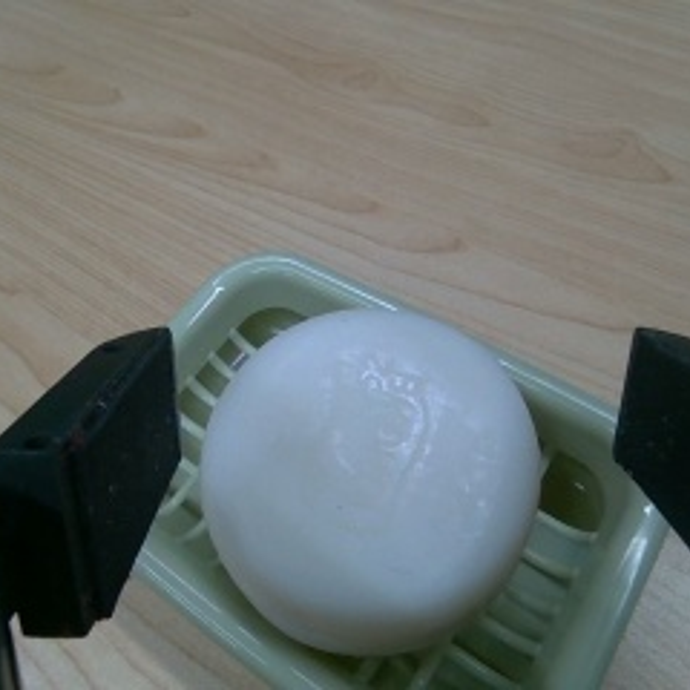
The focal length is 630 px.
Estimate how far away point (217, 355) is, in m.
0.166
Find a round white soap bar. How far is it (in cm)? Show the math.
Location: (372, 461)
Endpoints: (369, 311), (369, 654)
Apparent span = 654 - 311 = 343 px
Real span ≈ 6.3 cm
Depth = focal length · real span / apparent span = 630 · 6.3 / 343 = 11.6 cm
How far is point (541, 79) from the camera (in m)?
0.246
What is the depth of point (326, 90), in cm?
25.7
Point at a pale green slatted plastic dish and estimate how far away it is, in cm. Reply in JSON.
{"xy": [539, 642], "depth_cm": 12.0}
